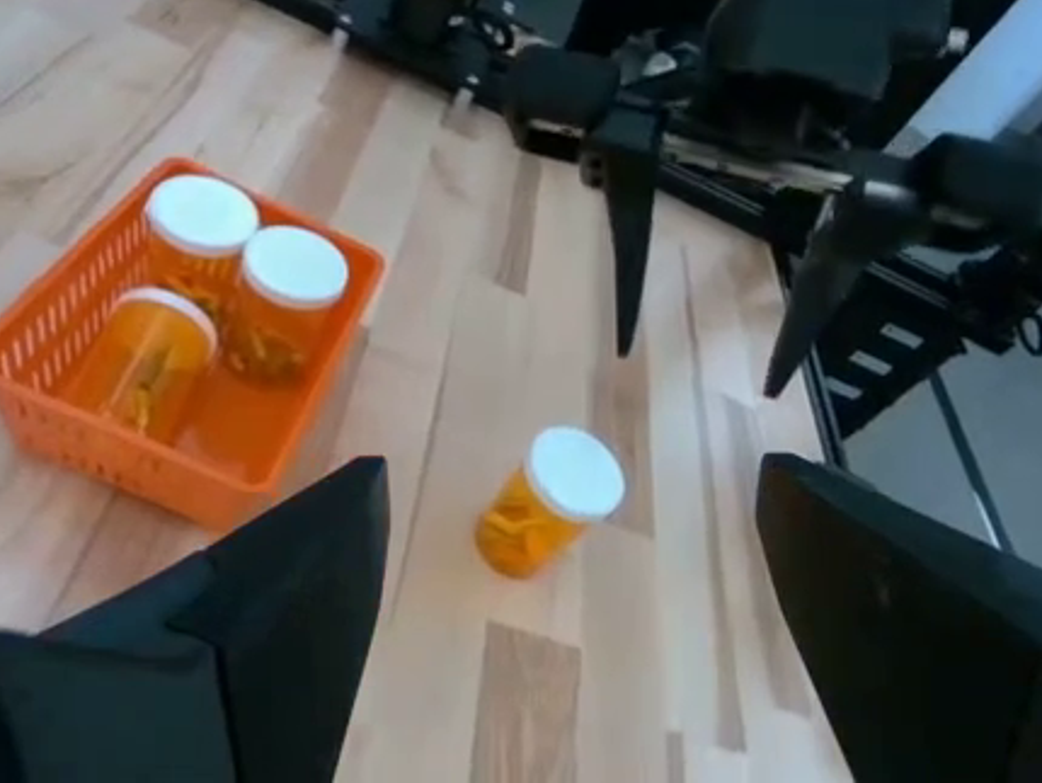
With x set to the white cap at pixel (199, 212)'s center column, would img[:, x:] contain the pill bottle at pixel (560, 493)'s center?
yes
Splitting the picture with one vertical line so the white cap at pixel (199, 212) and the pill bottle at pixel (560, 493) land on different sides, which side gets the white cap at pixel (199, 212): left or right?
left
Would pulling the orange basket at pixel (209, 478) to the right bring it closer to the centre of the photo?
yes
